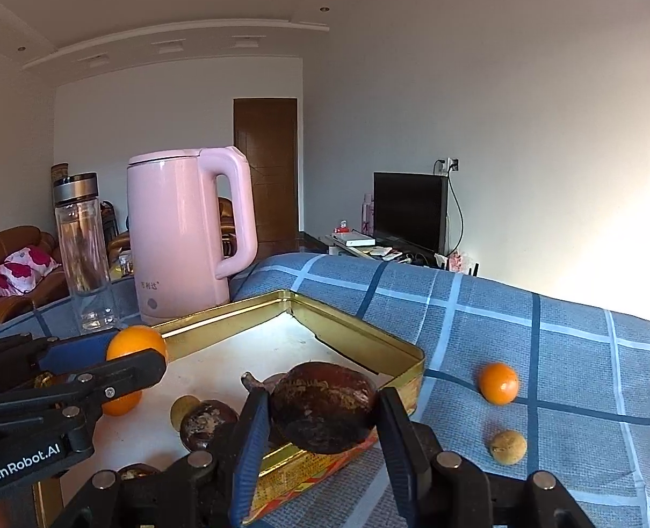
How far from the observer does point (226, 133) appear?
4.024 meters

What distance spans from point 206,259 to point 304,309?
0.150 metres

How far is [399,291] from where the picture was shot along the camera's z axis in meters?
0.403

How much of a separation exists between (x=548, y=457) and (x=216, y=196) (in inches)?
18.02

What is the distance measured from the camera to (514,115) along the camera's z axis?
1.286 metres

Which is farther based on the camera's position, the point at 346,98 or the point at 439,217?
the point at 346,98

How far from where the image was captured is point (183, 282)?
1.284 ft

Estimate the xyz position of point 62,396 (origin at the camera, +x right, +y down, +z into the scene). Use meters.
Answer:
(-0.100, 0.046, 0.088)

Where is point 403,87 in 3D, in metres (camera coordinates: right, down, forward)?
(0.560, -1.293, 2.105)

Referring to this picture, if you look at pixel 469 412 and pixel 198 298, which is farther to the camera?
pixel 198 298

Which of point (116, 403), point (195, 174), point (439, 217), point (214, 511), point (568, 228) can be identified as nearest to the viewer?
point (214, 511)

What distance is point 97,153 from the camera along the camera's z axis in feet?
11.300

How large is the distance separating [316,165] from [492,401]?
3972 millimetres

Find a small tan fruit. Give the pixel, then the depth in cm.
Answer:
(508, 446), 17.2 cm

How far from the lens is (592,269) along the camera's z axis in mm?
1002

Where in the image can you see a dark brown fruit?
(323,406)

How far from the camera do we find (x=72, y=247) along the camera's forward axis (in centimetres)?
32.3

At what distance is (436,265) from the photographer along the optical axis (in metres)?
1.697

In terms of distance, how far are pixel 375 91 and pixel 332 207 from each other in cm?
143.4
